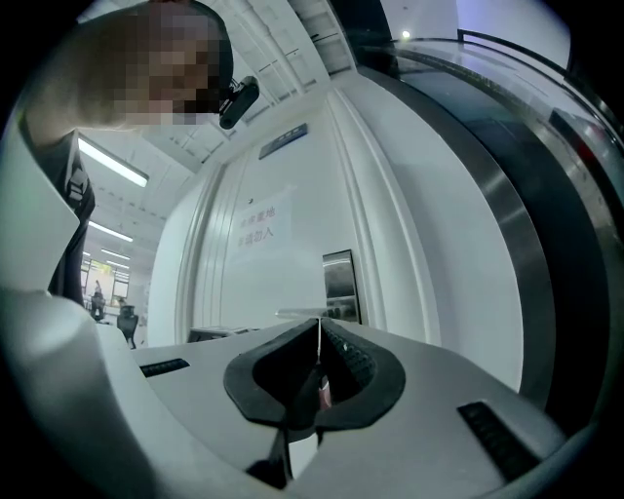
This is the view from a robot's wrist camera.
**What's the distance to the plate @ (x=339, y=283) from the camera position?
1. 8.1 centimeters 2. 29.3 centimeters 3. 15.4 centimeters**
2

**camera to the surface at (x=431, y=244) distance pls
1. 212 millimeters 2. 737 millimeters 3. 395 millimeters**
1

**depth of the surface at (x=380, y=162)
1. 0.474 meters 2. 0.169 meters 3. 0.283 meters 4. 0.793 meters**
3

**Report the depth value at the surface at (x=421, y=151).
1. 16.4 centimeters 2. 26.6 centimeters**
2

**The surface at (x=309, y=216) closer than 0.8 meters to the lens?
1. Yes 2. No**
1

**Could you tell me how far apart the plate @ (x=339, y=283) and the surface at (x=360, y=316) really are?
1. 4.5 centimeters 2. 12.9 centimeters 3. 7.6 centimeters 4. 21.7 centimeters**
3

